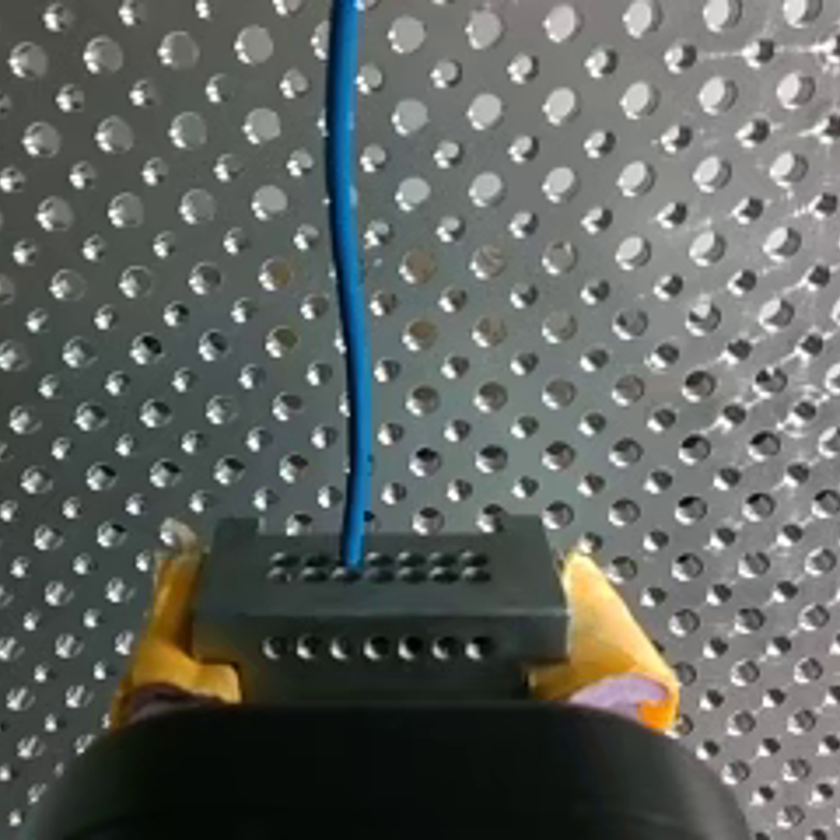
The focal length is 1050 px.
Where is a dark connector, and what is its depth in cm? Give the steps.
Location: (386, 586)
Endpoints: (193, 612), (564, 608)
Size in pixels = sqrt((564 - 193)^2 + (612 - 608)^2) = 371 px
Real size: about 4.2 cm
Distance from the camera = focal length * real size / size in pixels = 1050 * 4.2 / 371 = 11.9 cm
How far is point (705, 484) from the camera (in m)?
0.320
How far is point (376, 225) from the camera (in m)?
0.296
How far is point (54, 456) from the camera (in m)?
0.323
